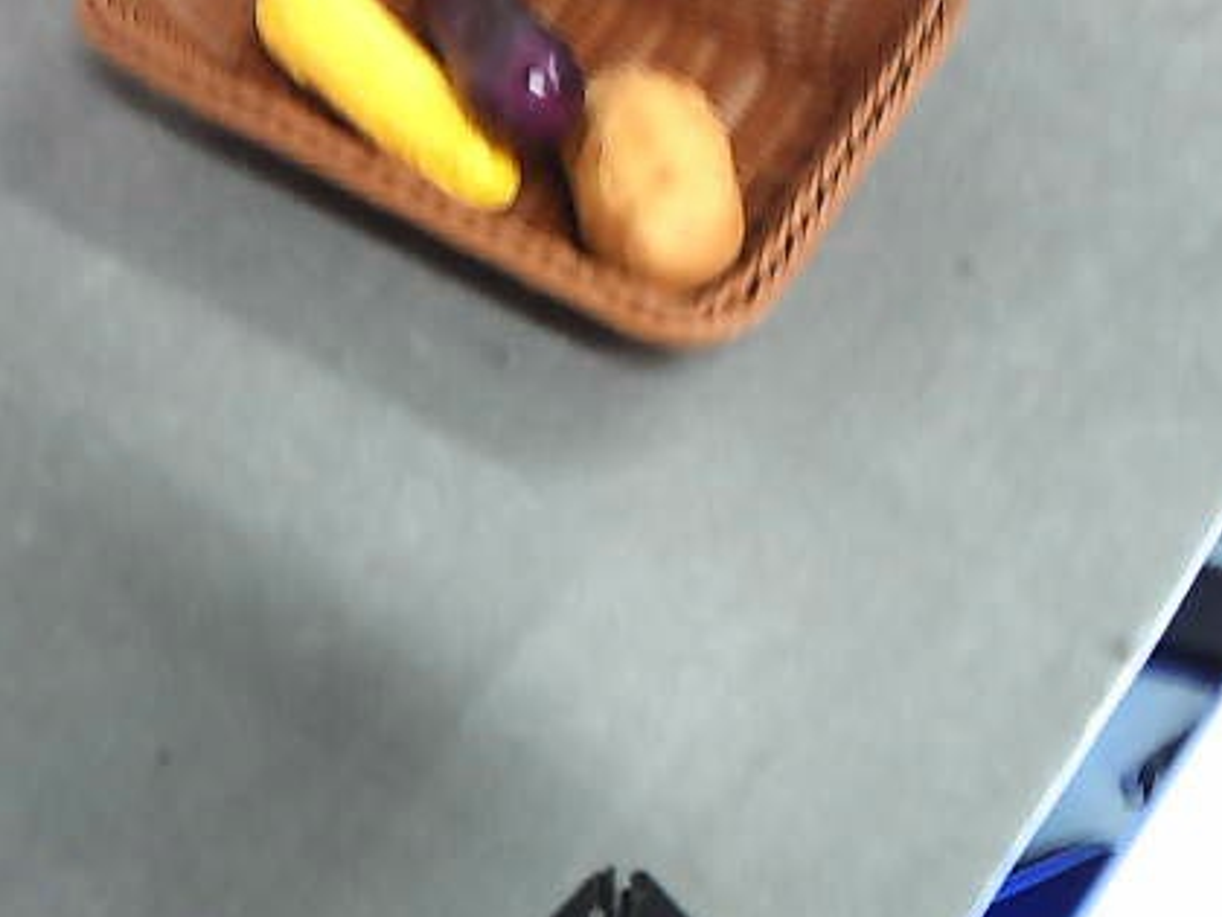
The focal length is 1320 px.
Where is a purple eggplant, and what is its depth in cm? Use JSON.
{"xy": [504, 59], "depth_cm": 46.6}
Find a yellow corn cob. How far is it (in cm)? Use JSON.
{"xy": [385, 82], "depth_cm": 48.4}
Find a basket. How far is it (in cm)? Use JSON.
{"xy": [801, 126], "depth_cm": 53.2}
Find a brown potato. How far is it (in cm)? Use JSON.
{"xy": [656, 173], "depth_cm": 45.9}
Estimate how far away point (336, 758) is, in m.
0.455
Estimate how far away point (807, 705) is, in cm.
45.3
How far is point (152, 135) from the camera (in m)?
0.547
